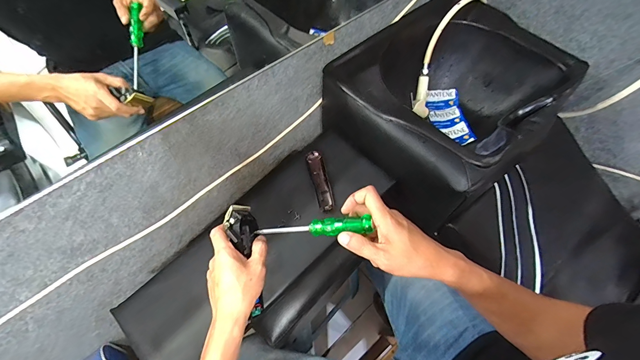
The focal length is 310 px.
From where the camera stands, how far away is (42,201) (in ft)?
1.456

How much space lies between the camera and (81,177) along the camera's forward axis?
462 mm

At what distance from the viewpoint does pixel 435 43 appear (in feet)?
2.583

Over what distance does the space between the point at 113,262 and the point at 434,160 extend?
68.0cm

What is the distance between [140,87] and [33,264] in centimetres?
63.0

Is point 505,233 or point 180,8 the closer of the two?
point 505,233

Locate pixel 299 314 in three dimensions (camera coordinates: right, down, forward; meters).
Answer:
(-0.042, 0.269, 0.611)

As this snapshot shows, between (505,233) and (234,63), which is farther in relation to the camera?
(234,63)

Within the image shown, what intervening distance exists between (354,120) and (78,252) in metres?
0.586

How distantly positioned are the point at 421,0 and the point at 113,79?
0.752 m

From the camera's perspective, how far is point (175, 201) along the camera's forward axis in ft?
2.104

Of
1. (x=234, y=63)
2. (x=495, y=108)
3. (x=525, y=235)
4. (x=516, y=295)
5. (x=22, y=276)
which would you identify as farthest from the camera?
(x=234, y=63)

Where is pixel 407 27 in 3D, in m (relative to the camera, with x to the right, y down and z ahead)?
(0.223, -0.387, 0.778)

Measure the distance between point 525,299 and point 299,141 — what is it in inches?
23.71

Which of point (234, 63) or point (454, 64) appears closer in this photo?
point (454, 64)

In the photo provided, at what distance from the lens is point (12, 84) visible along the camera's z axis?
1.953ft

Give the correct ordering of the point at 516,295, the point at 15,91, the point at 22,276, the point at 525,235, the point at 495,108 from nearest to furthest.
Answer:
the point at 516,295, the point at 22,276, the point at 15,91, the point at 525,235, the point at 495,108

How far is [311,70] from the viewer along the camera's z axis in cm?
67.9

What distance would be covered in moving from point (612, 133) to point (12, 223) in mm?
1295

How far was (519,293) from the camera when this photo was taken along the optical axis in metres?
0.387

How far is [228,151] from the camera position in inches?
25.73

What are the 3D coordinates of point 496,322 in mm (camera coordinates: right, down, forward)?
(231, 186, 399)

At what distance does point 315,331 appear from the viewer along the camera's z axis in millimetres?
1119
